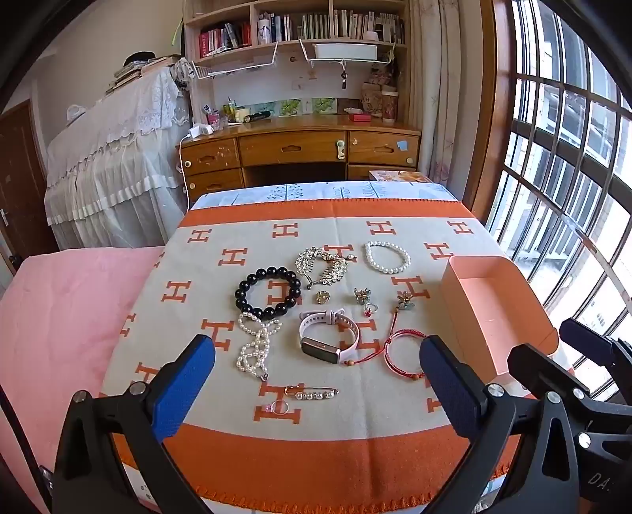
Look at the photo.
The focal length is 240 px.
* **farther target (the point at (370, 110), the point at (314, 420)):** The point at (370, 110)
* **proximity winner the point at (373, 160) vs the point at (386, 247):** The point at (386, 247)
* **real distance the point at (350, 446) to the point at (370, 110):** 1.497 m
